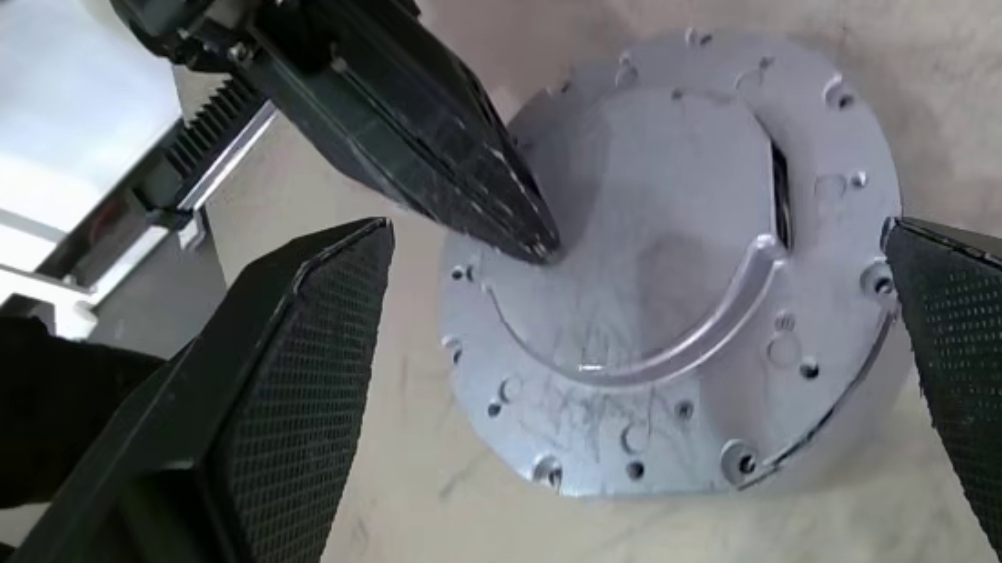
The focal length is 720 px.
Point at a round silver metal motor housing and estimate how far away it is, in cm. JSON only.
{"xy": [711, 341], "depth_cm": 12.2}
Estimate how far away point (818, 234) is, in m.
0.12
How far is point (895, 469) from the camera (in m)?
0.12
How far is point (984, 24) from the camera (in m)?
0.15
